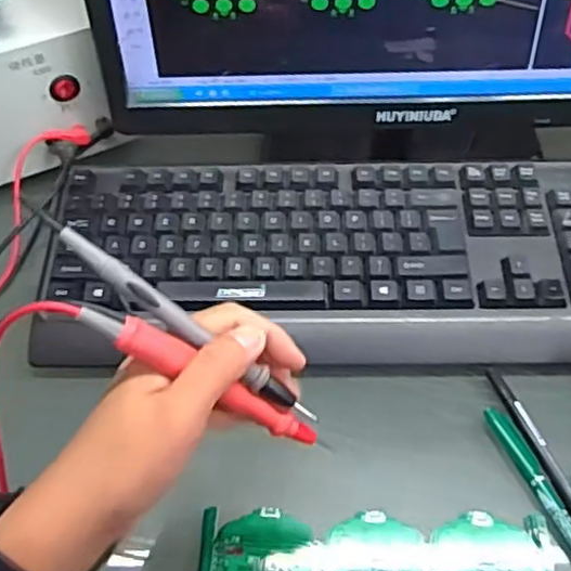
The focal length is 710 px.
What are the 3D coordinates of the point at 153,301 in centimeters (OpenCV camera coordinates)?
(-5.8, 0.7, 31.2)

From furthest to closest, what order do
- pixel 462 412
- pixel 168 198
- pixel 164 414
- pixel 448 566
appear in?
pixel 168 198
pixel 462 412
pixel 448 566
pixel 164 414

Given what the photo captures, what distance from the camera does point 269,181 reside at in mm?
517

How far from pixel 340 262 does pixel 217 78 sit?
16.0 centimetres

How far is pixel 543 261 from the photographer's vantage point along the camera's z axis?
481 mm

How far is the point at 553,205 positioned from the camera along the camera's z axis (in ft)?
1.650

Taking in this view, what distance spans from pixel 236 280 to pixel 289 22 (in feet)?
1.456

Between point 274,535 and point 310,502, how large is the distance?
0.033m

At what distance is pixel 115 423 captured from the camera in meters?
0.293

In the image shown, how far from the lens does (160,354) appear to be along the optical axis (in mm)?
302

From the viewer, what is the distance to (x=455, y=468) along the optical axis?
421 mm

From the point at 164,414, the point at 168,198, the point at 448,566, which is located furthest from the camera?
the point at 168,198

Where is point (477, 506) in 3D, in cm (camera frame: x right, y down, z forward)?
(11.0, 12.6, 40.7)

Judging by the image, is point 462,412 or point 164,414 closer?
point 164,414

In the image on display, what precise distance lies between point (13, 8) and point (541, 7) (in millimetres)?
374

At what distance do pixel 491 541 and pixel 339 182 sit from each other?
0.854ft

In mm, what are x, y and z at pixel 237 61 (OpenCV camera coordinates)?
(-55, -257, 807)

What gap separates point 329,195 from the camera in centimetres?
50.9

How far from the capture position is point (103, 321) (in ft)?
0.969

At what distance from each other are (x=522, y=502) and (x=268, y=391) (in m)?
0.178

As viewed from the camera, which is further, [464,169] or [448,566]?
[464,169]

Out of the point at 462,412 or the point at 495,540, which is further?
the point at 462,412

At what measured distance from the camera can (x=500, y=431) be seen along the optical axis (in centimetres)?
42.9
